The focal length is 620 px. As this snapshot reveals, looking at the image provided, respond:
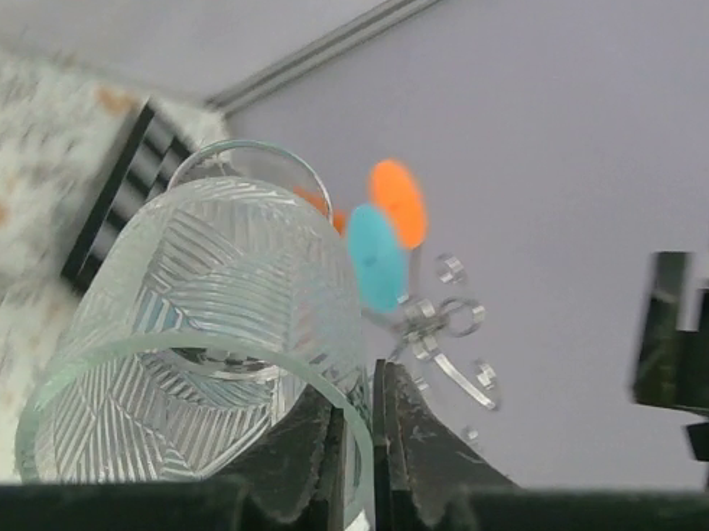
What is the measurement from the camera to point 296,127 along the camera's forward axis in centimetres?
99.4

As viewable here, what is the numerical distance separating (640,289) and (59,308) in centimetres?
69.9

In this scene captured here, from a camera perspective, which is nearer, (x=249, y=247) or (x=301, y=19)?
(x=249, y=247)

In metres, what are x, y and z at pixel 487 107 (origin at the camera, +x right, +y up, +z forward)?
(0.188, 0.222, 0.882)

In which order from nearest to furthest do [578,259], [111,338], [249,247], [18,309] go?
[111,338], [249,247], [18,309], [578,259]

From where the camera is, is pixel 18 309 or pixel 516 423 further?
pixel 516 423

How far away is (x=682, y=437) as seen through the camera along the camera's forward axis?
80.6cm

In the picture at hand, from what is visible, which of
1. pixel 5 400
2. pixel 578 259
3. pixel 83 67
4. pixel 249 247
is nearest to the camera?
pixel 249 247

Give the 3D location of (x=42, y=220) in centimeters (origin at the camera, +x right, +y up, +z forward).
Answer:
(-30.5, 4.4, 61.9)

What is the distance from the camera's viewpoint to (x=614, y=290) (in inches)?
32.71

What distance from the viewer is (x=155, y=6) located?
2.347 feet

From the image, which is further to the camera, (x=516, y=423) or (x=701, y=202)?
(x=516, y=423)

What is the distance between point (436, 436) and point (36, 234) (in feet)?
1.985

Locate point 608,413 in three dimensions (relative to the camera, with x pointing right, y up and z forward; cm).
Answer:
(35.5, -20.7, 84.2)

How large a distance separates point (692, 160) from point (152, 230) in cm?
81.5

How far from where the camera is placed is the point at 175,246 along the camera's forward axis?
13.2 centimetres

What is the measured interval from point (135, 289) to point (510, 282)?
0.808 metres

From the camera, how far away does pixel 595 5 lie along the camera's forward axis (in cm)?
82.1

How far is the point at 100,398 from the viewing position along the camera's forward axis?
5.61 inches

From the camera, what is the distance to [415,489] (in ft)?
0.230

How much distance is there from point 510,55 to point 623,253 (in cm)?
31.3

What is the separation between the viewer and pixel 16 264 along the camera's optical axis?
57.3 cm

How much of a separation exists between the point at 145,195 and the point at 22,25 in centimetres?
20.8
